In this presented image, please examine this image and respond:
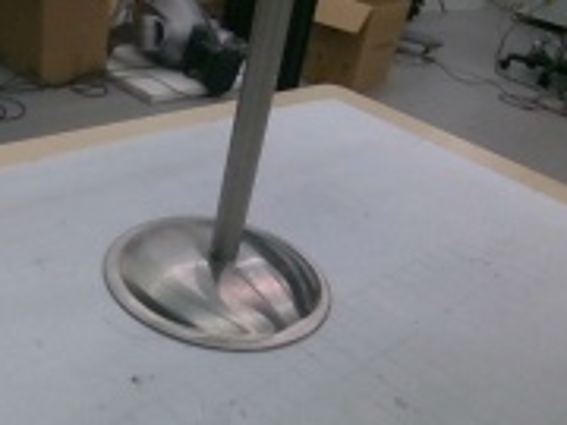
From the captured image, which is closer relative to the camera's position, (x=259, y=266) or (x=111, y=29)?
(x=259, y=266)

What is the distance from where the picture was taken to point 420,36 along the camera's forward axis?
4134 mm

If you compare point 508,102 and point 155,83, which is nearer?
point 155,83

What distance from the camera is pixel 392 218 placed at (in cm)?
58.7

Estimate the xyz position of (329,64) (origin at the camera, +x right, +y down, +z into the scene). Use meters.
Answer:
(0.185, -0.630, 3.056)

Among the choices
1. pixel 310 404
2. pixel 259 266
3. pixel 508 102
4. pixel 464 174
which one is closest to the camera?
pixel 310 404

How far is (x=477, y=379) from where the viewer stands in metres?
0.415

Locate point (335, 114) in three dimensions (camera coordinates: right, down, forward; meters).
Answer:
(0.055, -0.107, 0.789)

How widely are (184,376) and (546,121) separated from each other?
10.400ft

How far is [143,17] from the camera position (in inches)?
110.15

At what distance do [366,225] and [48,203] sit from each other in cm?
25.1

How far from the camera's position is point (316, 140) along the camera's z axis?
0.706 meters

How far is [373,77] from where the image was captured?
3.192 m

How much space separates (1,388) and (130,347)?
7.5 cm

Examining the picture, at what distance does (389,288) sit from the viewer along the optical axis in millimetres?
487

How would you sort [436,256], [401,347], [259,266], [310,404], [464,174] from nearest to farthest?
1. [310,404]
2. [401,347]
3. [259,266]
4. [436,256]
5. [464,174]

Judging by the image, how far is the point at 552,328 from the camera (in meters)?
0.488

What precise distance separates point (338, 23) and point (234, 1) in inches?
26.92

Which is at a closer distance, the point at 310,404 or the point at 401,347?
the point at 310,404

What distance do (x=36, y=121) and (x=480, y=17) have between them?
3.730 metres

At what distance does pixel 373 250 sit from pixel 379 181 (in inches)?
5.27

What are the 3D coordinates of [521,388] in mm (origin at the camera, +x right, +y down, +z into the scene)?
(140, 106, 417)

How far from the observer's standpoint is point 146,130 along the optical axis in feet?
2.094
